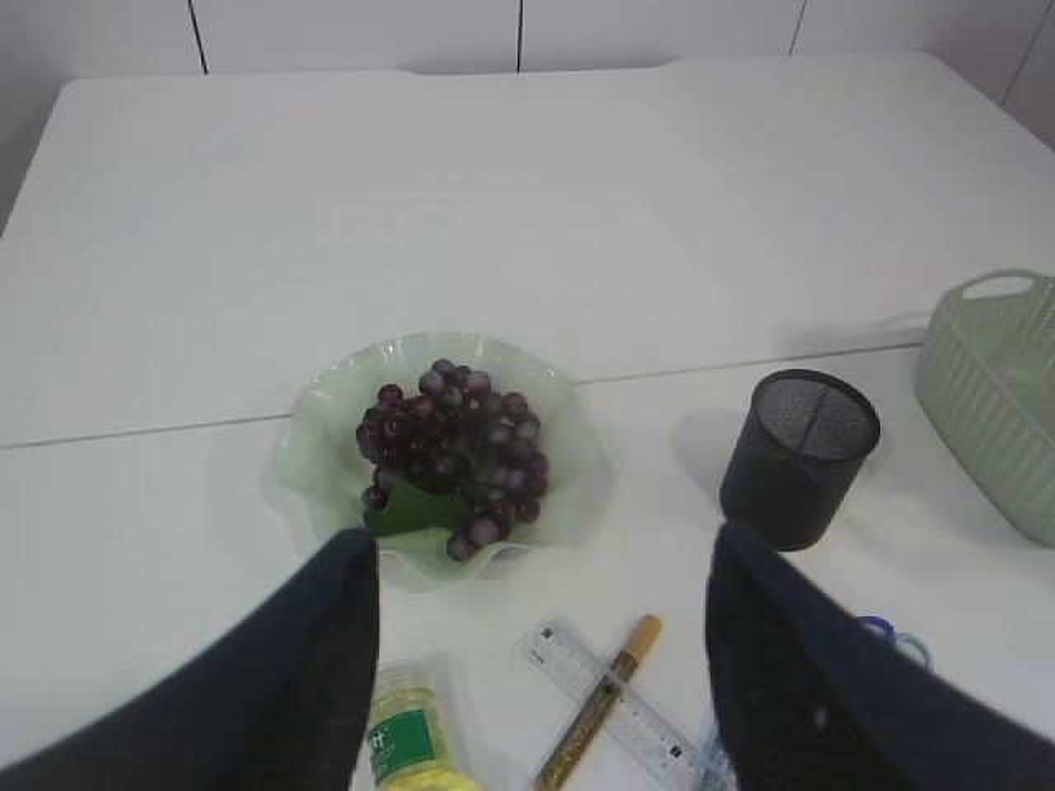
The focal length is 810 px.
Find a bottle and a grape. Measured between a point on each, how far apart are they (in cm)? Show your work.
Bottle: at (407, 745), depth ≈ 42.2 cm
Grape: at (459, 547), depth ≈ 53.6 cm
Gap in the image plane ≈ 7.8 cm
Depth gap = 53.6 - 42.2 = 11.4 cm
Total distance = √(gap in the image plane² + depth gap²) = √(7.8² + 11.4²) = 13.8 cm
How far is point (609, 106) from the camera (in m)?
1.027
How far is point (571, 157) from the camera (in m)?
0.938
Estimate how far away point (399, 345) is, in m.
0.626
